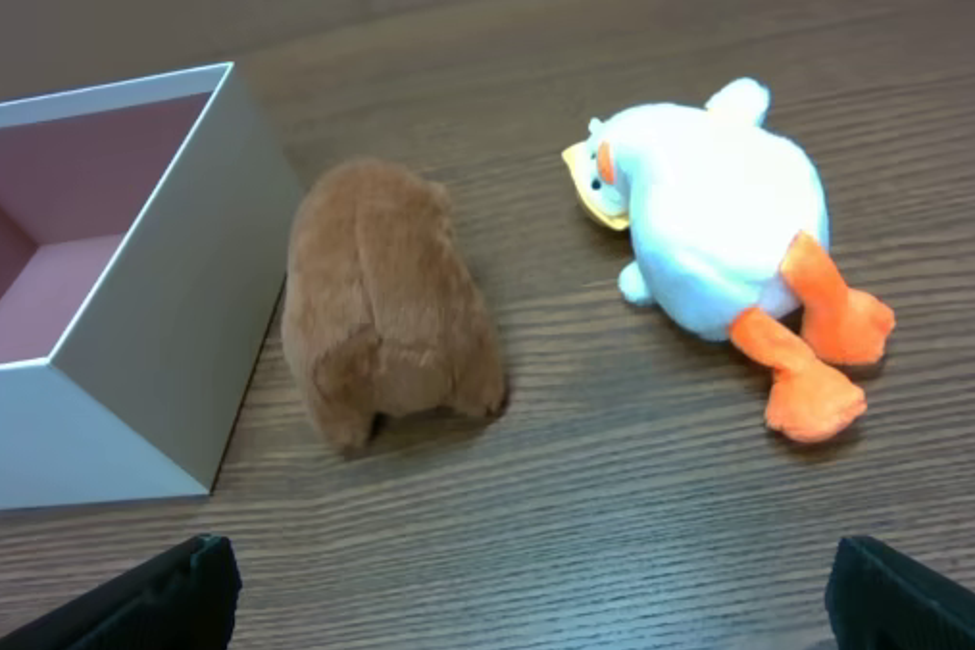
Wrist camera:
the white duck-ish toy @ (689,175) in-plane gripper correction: right by 6.1 cm, then up by 3.2 cm
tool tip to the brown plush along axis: 12.2 cm
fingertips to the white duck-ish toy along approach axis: 16.6 cm
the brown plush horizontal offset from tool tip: left by 4.6 cm
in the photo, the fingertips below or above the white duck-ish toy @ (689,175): below
